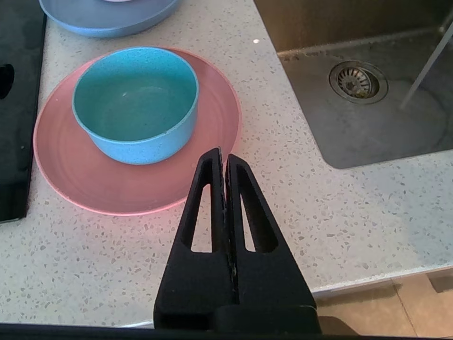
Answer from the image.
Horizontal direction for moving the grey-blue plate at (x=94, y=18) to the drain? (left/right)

Right

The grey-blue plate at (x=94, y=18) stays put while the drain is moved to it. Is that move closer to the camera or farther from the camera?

Closer

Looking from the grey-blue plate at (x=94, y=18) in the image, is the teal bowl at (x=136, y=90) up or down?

Down

